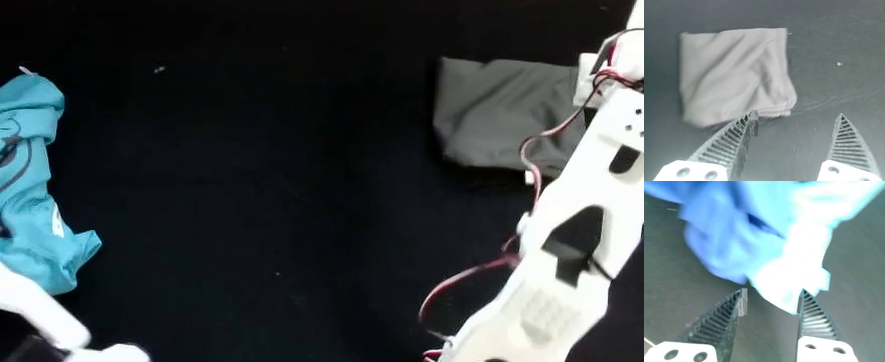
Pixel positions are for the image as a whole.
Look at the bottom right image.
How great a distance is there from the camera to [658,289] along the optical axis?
0.733 feet

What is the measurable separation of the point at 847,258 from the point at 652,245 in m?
0.235

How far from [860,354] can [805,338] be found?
17.6 centimetres

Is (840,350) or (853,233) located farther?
(853,233)

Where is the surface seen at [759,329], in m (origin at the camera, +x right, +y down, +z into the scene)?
(-0.001, 0.076, 0.216)

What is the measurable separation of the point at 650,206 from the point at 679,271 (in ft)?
0.280

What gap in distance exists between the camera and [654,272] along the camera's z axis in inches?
8.68

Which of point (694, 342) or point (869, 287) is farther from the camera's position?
point (869, 287)

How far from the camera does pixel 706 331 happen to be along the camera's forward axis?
0.086 metres

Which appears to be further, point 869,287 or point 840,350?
point 869,287

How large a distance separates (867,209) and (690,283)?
0.732ft

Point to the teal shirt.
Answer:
[757, 230]

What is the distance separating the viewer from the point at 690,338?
0.080 meters

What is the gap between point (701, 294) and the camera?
0.220 meters

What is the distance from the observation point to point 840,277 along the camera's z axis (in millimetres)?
198

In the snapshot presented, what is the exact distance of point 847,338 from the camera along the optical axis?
0.206 metres

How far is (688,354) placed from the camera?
0.226ft

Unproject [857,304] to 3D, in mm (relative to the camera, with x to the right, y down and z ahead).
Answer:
(114, 41, 203)
